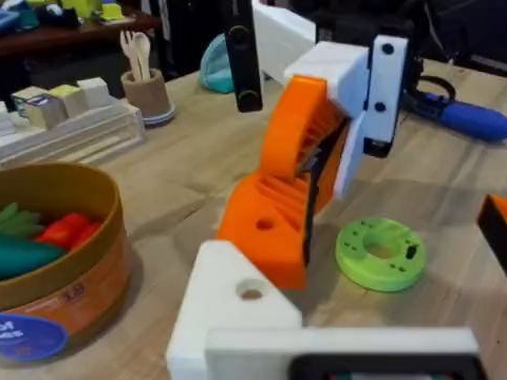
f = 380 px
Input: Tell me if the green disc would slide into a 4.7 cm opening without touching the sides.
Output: No.
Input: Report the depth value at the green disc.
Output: 35.7 cm.
